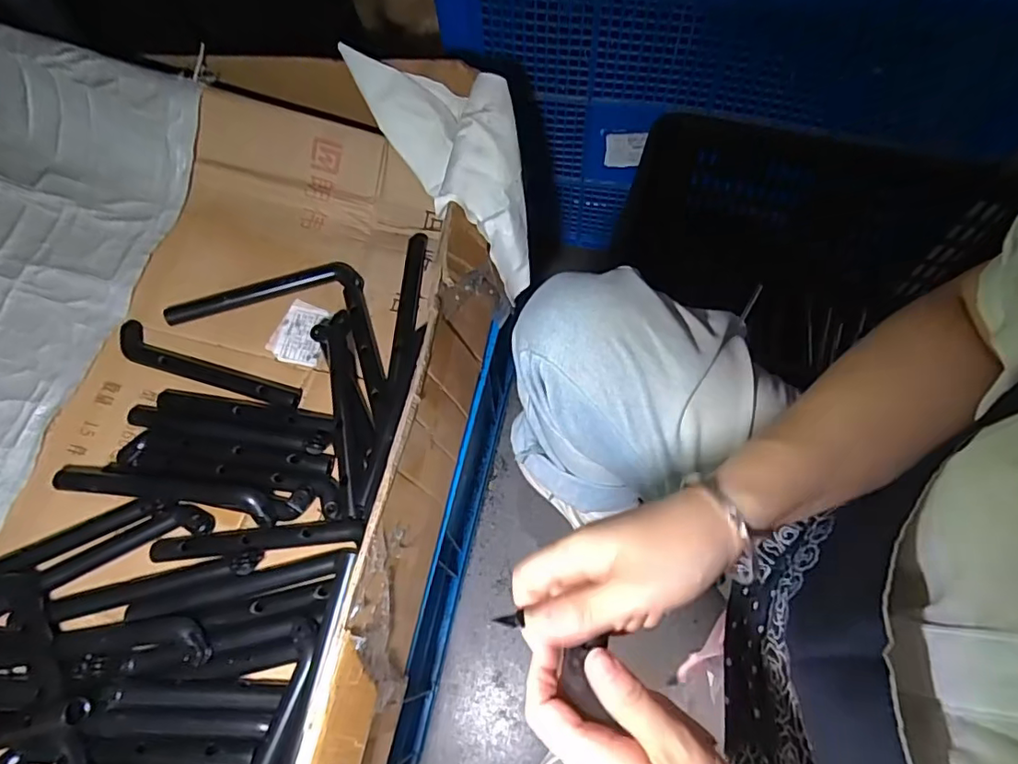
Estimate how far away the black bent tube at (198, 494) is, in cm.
60.9
